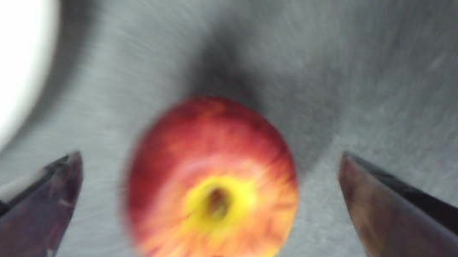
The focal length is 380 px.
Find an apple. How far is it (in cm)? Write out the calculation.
Pixel: (212, 190)
Edge pixels: (126, 202), (295, 175)
Apparent span = √((295 - 126)² + (202 - 175)²) = 171 px
Physical span ≈ 6.2 cm
Distance = focal length × physical span / apparent span = 380 × 6.2 / 171 = 13.8 cm
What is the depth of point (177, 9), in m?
0.195
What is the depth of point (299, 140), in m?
0.197
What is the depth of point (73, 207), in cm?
12.3
